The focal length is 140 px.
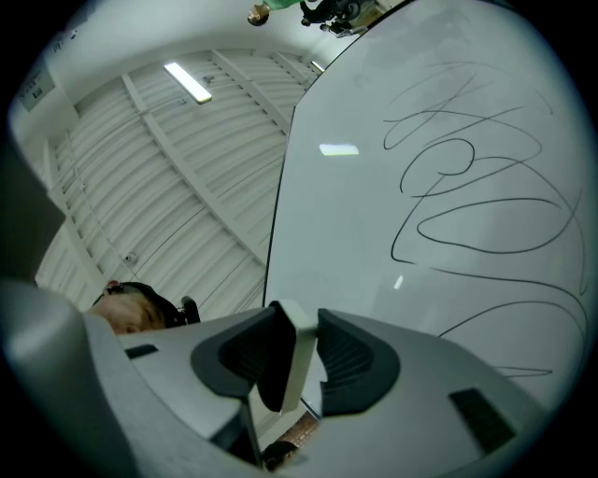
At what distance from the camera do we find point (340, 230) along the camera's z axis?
236 mm

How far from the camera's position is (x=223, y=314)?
4.647ft

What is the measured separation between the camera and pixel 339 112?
0.955 feet

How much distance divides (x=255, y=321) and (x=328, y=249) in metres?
0.19

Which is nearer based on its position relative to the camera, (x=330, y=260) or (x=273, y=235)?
(x=330, y=260)

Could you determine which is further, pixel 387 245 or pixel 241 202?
pixel 241 202

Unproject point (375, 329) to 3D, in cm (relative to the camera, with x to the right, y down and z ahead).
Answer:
(4.3, 5.1, 6.4)

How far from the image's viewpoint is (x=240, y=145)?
5.460 ft

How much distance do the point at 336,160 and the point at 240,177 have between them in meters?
1.70

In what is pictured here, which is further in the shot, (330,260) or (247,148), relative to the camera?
(247,148)

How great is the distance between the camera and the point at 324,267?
0.25 m

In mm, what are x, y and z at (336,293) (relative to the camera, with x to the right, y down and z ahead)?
(65, 91, 215)

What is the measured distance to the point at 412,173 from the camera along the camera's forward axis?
0.14 m

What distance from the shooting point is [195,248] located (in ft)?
4.41

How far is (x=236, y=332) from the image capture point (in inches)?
2.48

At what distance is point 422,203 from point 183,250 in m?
1.79

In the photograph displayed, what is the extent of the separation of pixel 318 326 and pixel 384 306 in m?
0.10
